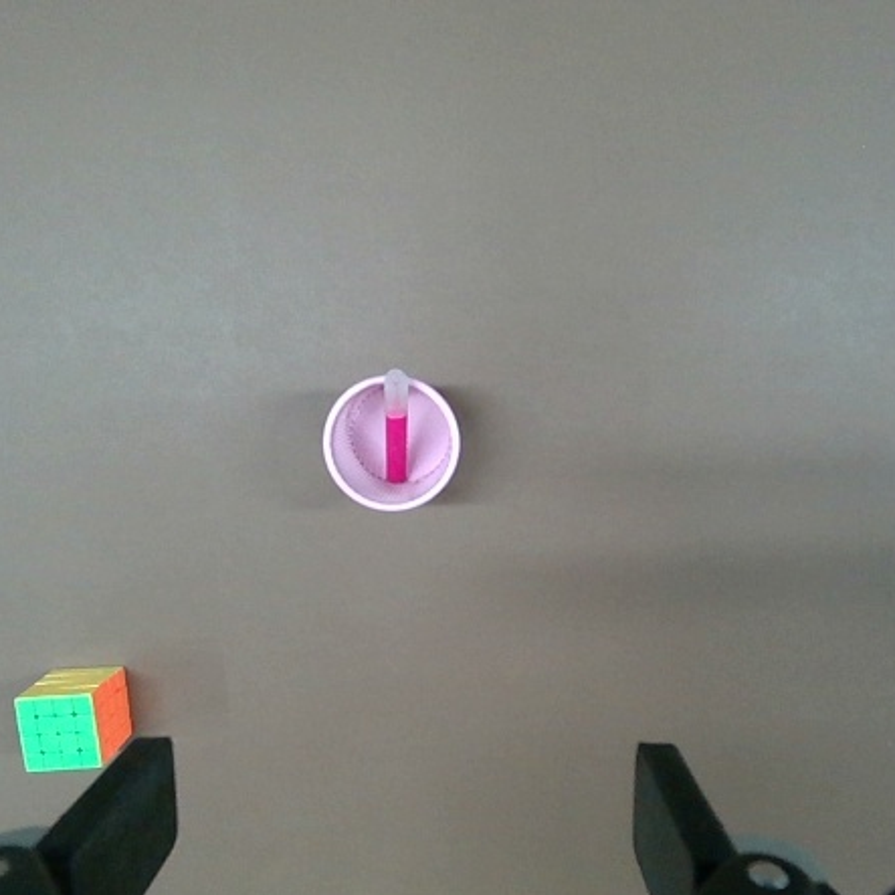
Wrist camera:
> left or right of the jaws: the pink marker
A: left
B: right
A: left
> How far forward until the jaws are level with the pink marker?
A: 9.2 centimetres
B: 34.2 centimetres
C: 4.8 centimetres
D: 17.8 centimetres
B: 34.2 centimetres
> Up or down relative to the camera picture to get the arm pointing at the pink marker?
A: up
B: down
A: up
